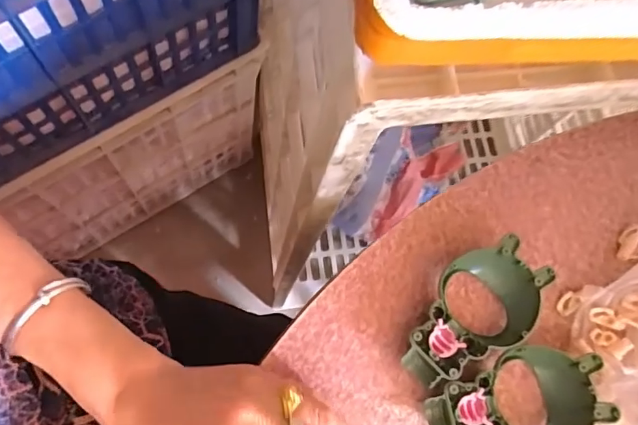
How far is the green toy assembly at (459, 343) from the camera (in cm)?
29.8
